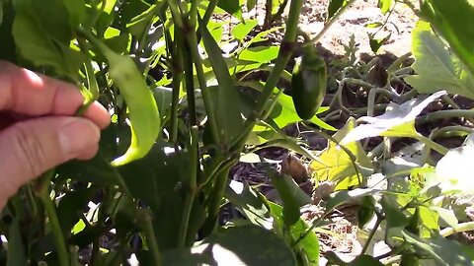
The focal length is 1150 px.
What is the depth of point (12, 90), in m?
0.54
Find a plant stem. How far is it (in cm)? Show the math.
Position in the image: (202, 84)
Edge pixels: (190, 30), (218, 143)
Size in the image = sqrt((218 - 190)^2 + (143 - 30)^2) = 116 px
Actual size ≈ 6.0 cm
Depth = focal length * actual size / size in the image = 1150 * 6.0 / 116 = 59.5 cm
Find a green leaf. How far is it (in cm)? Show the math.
Position in the image: (223, 93)
Edge pixels: (205, 28), (233, 140)
Size in the image = sqrt((233 - 205)^2 + (140 - 28)^2) = 115 px
Actual size ≈ 5.9 cm
Depth = focal length * actual size / size in the image = 1150 * 5.9 / 115 = 59.0 cm
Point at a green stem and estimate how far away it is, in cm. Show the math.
Position in the image: (190, 186)
Edge pixels: (182, 246), (197, 126)
Size in the image = sqrt((197 - 182)^2 + (246 - 126)^2) = 121 px
Actual size ≈ 6.3 cm
Depth = focal length * actual size / size in the image = 1150 * 6.3 / 121 = 59.9 cm
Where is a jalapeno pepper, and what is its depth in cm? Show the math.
Position in the image: (133, 101)
Edge pixels: (90, 34), (147, 153)
Size in the image = sqrt((147 - 90)^2 + (153 - 34)^2) = 132 px
Actual size ≈ 5.6 cm
Depth = focal length * actual size / size in the image = 1150 * 5.6 / 132 = 48.8 cm
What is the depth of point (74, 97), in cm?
53.1
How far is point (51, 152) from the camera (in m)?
0.53
